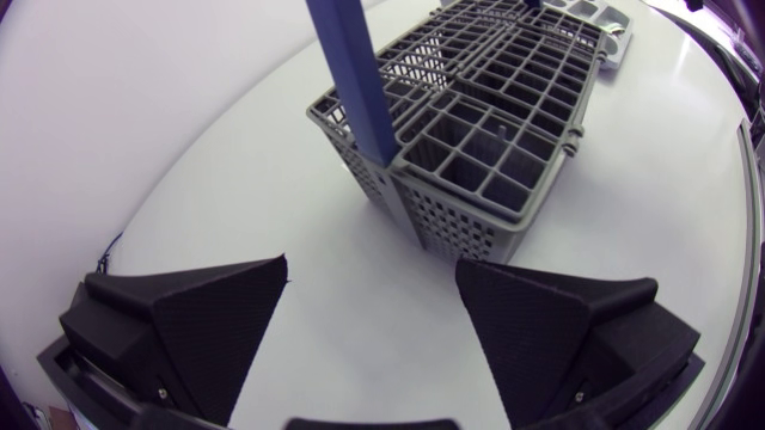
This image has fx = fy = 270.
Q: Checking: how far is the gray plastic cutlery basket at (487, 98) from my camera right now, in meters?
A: 0.131
